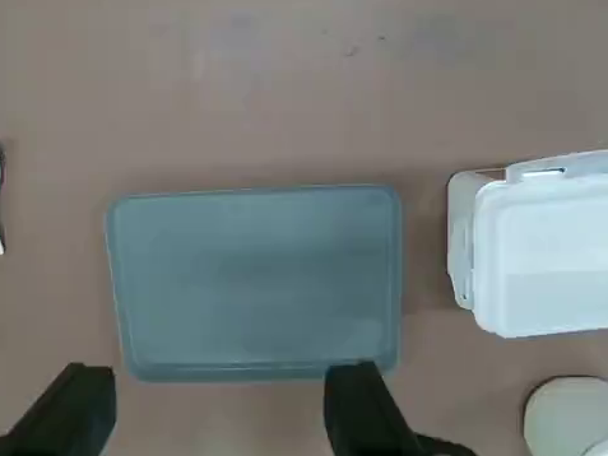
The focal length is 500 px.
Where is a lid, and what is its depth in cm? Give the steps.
Pixel: (253, 283)
Edges: (115, 291), (399, 278)
Apparent size = √((399 - 115)² + (291 - 278)²) = 284 px
Actual size ≈ 35.0 cm
Depth = focal length · actual size / apparent size = 500 · 35.0 / 284 = 61.6 cm
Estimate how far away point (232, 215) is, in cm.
58.5
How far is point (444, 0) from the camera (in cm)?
52.3
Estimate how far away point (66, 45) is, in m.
0.55
